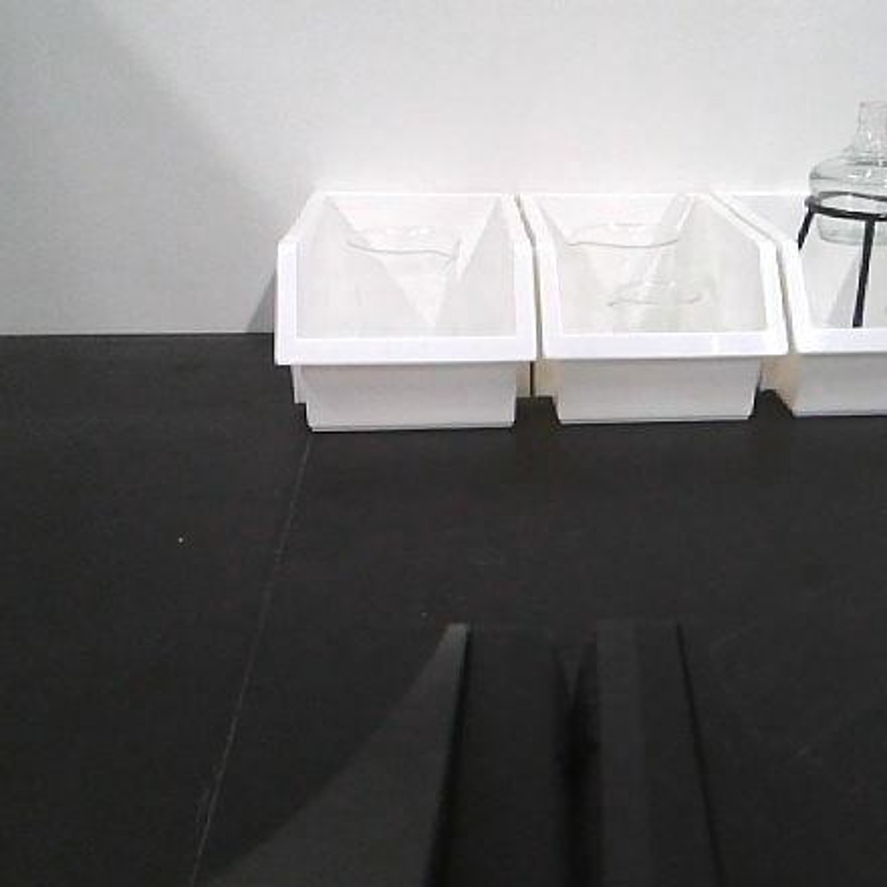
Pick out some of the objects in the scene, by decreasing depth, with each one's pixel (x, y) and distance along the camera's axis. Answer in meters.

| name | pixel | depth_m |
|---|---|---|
| white plastic bin | [396, 311] | 0.768 |
| white plastic bin | [656, 307] | 0.750 |

